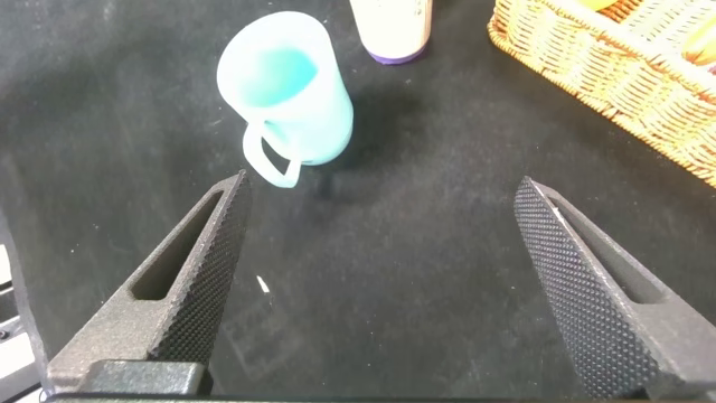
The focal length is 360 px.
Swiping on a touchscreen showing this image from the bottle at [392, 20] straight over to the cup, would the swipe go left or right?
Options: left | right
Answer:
left
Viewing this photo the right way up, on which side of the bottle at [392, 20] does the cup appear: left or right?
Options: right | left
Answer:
left
